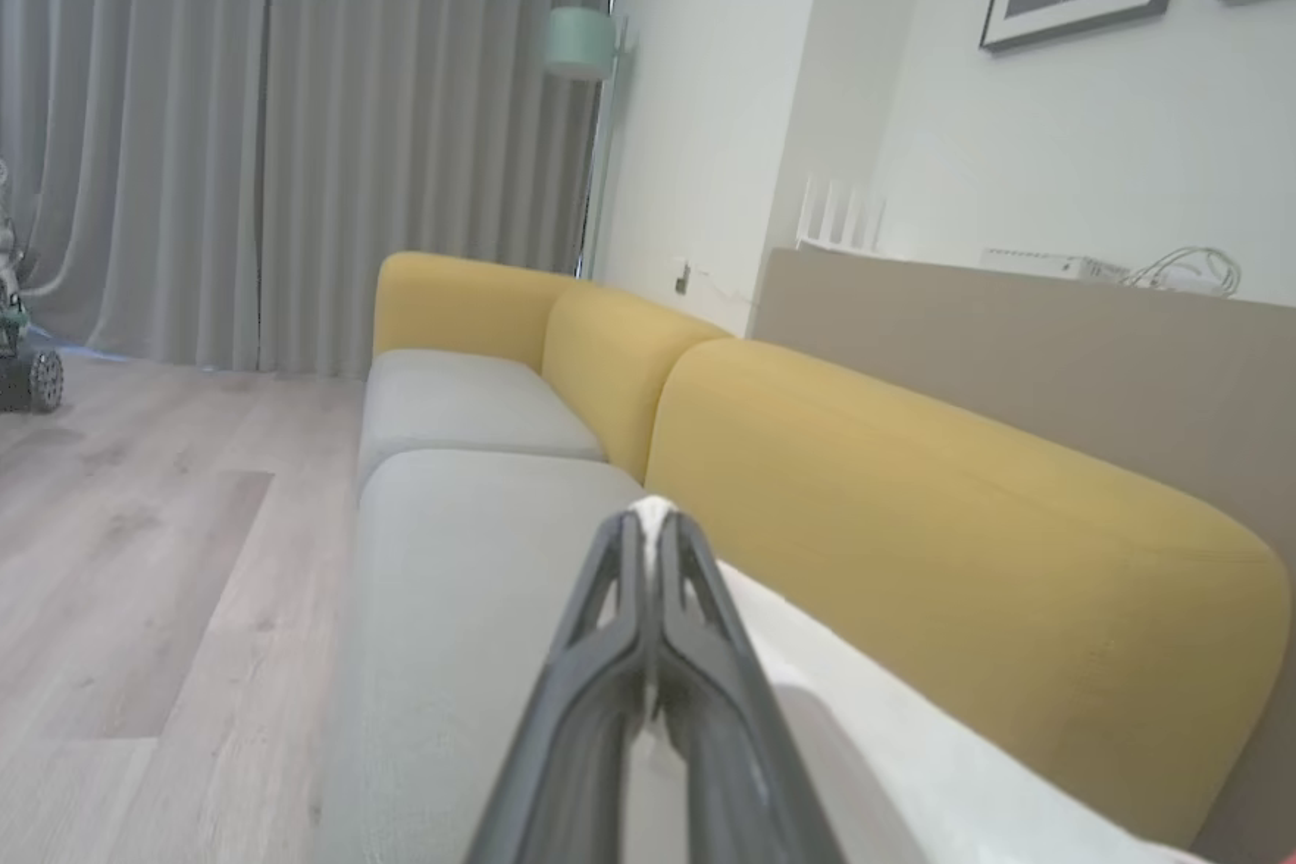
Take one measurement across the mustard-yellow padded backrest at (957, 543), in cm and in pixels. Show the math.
Physical size ≈ 103.9 cm
Opposite edges: (670, 376), (1256, 718)
Size in pixels = √((1256 − 670)² + (718 − 376)²) = 678 px
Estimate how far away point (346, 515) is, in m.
1.866
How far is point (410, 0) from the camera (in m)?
2.928
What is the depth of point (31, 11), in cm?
252.9
